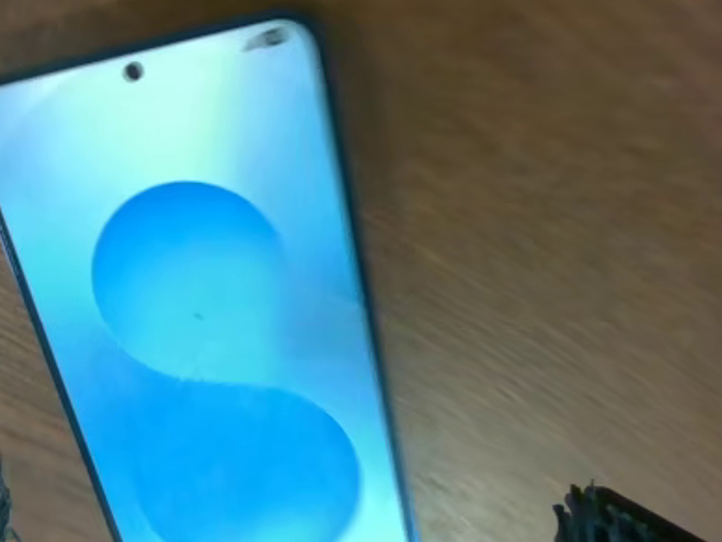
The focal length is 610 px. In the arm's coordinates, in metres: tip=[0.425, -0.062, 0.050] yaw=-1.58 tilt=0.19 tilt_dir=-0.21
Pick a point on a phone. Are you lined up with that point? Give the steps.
Phone: at (157, 151)
Going straight down, the gripper lands at: (285, 386)
Gap right in the image ~ -0.028 m
Gap up in the image ~ 0.055 m
Image right, in the arm's axes = (cos(yaw), sin(yaw)) = (cos(-1.58), sin(-1.58)) = (-0.009, -1.000)
Image up, in the arm's axes = (-sin(yaw), cos(yaw)) = (1.000, -0.009)
Move = gap right * image right + gap up * image up = -0.028 * (-0.009, -1.000) + 0.055 * (1.000, -0.009) = (0.055, 0.028) m
Goal = tip + move = (0.425, -0.062) + (0.055, 0.028) = (0.480, -0.034) m
Distance to move = sqrt(0.055**2 + 0.028**2) = 0.062 m
Lined up (within 0.02 m)? 0.062 >= 0.02, so no
